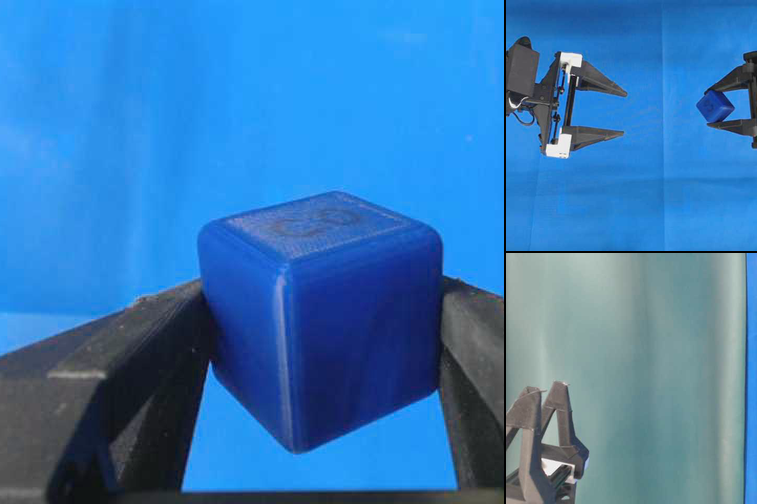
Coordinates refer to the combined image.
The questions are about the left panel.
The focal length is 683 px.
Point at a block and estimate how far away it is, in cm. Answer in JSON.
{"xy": [322, 316], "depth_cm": 11.6}
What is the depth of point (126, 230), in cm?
41.3
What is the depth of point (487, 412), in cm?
12.4
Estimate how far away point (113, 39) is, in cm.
45.9
